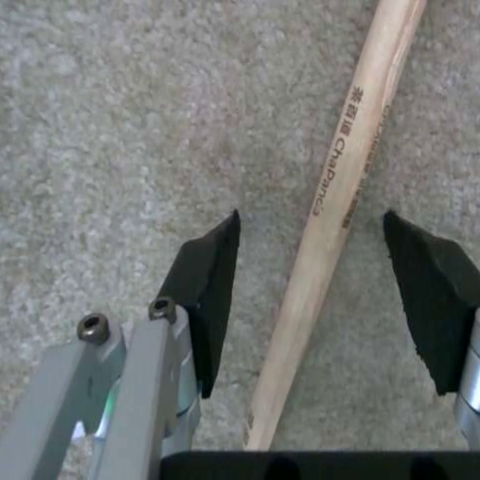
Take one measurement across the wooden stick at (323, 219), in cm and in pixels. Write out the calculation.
Physical size ~ 1.6 cm
Edge pixels: (308, 215), (348, 228)
Size in pixels = sqrt((348 - 308)**2 + (228 - 215)**2) = 42 px
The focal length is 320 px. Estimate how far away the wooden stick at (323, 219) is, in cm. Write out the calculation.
Depth = focal length * physical size / size in pixels = 320 * 1.6 / 42 = 12.2 cm
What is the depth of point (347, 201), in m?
0.119
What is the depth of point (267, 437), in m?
0.140
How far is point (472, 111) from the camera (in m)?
0.118
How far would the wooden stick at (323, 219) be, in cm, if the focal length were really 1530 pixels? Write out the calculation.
Depth = focal length * physical size / size in pixels = 1530 * 1.6 / 42 = 58.3 cm
